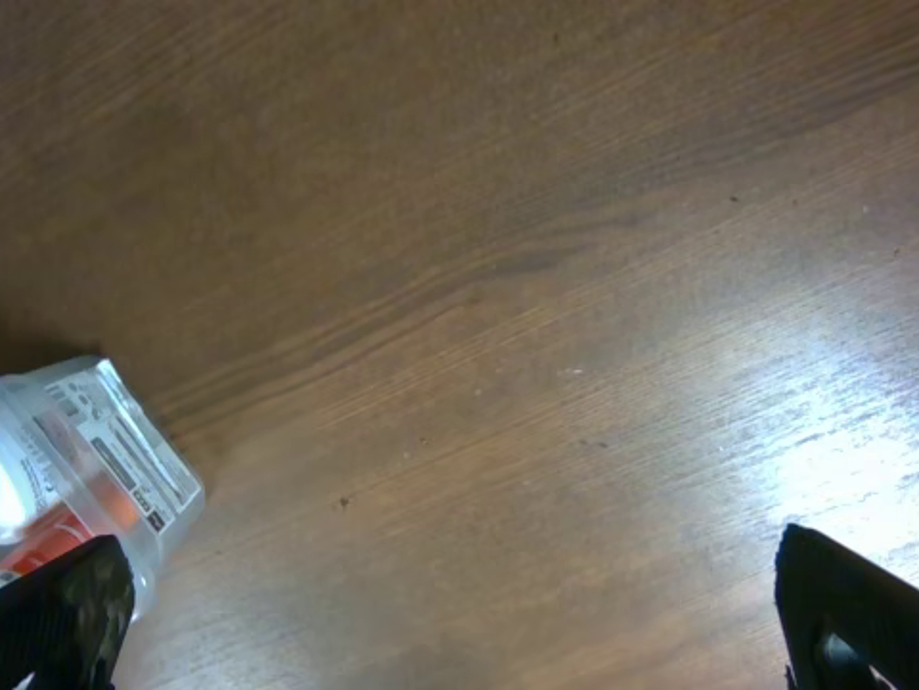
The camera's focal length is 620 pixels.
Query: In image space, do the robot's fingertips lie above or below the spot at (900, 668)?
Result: Above
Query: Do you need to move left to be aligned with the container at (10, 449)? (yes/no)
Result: Yes
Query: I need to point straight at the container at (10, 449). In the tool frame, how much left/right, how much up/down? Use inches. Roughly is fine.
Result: left by 7 and down by 3
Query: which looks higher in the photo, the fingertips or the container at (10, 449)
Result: The container at (10, 449)
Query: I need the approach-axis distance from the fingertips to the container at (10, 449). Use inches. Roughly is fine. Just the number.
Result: 6
